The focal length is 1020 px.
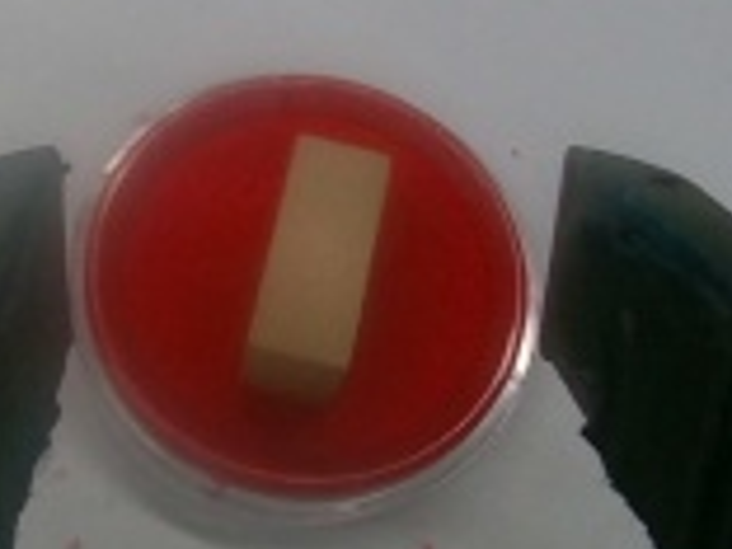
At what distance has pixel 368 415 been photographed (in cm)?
16.6

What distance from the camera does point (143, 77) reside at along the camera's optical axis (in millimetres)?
197

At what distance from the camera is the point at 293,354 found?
5.71 inches

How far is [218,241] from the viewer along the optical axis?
172mm

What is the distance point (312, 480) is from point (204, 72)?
8.5 centimetres

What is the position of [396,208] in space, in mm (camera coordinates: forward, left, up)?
(180, -5, 12)

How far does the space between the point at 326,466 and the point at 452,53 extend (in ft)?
0.303

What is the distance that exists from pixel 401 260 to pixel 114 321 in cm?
4.9

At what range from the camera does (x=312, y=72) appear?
0.203 metres

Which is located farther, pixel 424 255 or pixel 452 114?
pixel 452 114

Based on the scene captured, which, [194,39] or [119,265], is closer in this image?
[119,265]

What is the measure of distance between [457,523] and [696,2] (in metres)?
0.123

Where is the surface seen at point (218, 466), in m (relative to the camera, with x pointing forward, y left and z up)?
(0.159, 0.023, -0.030)

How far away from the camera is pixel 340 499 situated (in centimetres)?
16.3

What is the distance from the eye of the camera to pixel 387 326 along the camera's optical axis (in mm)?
172

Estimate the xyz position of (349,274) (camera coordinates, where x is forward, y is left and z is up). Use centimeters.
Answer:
(15.0, 0.3, 0.0)

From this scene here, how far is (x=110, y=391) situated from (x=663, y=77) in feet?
0.426

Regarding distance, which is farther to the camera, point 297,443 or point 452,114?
point 452,114

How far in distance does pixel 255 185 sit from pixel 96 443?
0.171 ft

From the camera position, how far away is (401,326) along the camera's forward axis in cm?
17.2

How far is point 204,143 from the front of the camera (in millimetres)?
178
